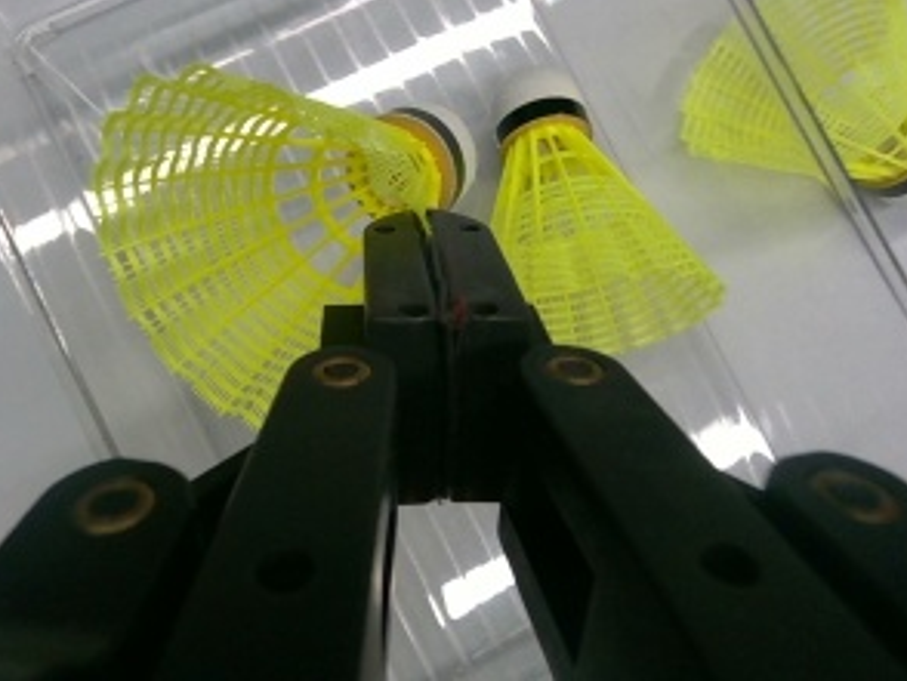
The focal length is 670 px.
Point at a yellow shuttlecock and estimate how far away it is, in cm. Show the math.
Location: (643, 294)
Edges: (501, 126), (659, 339)
Size in the image = sqrt((659 - 501)^2 + (339 - 126)^2) = 265 px
Actual size ≈ 7.4 cm
Depth = focal length * actual size / size in the image = 670 * 7.4 / 265 = 18.7 cm
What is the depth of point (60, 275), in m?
0.192
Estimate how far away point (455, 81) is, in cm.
20.7
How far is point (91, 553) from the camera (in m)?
0.055
